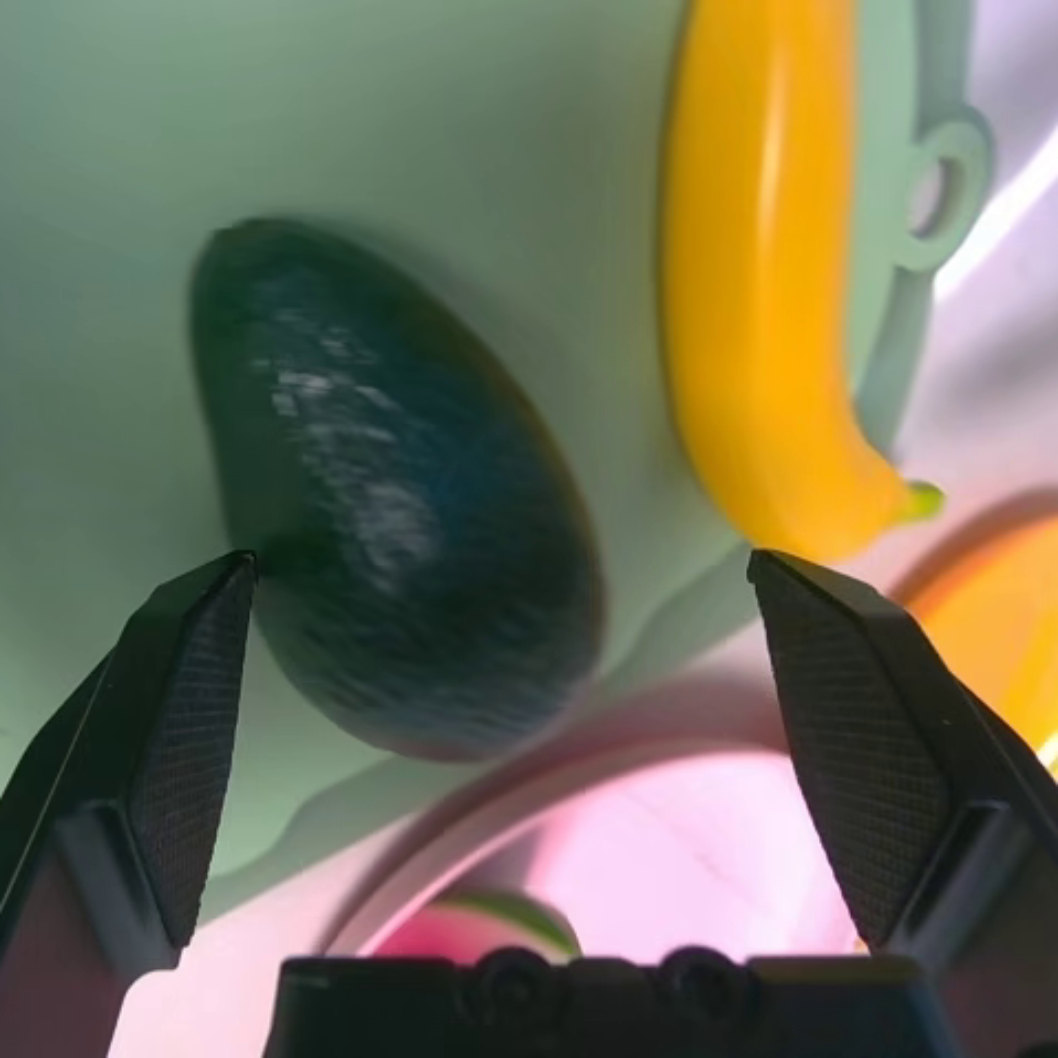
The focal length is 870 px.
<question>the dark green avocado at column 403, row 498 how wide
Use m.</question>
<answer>Around 0.06 meters</answer>
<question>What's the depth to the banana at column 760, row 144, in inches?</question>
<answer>Around 6 inches</answer>
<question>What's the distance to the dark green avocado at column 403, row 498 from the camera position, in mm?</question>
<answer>Around 129 millimeters</answer>
